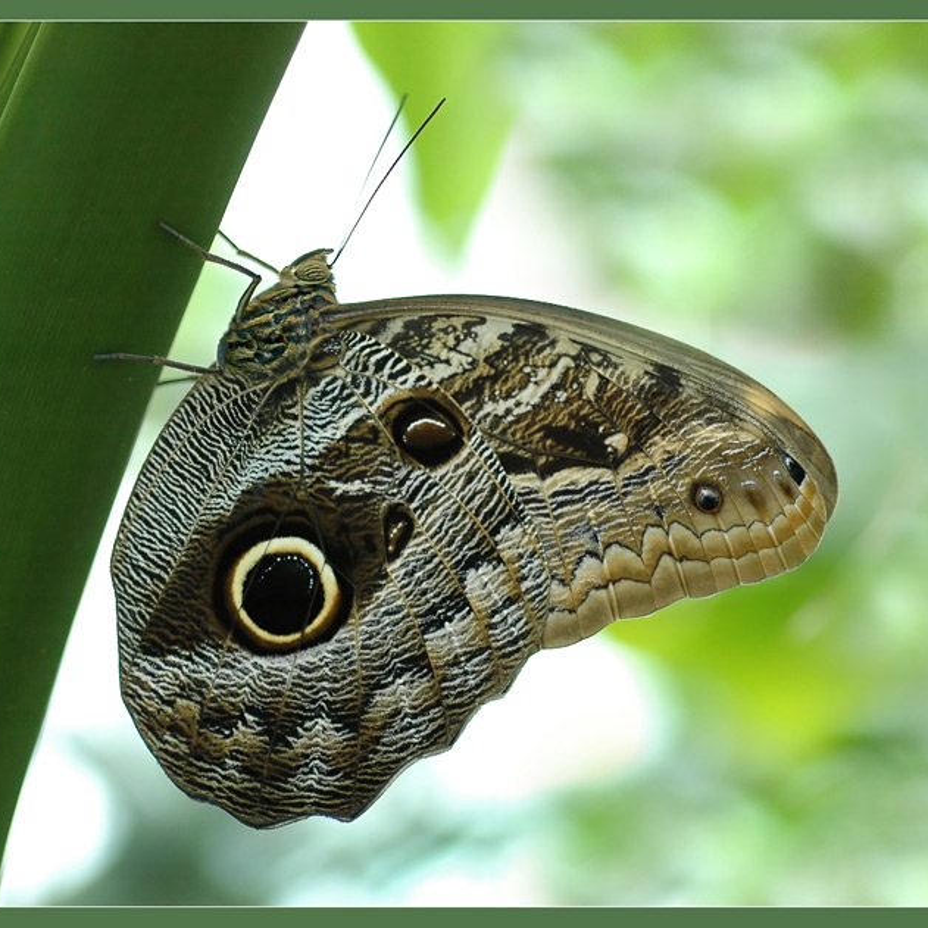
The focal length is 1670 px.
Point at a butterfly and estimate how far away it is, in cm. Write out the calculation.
Pixel: (424, 527)
Edge pixels: (124, 639), (777, 397)
Apparent span = sqrt((777 - 124)**2 + (639 - 397)**2) = 696 px
Actual span ~ 7.8 cm
Depth = focal length * actual span / apparent span = 1670 * 7.8 / 696 = 18.7 cm
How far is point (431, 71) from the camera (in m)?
0.187
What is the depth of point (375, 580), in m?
0.191
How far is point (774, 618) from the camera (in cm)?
23.3
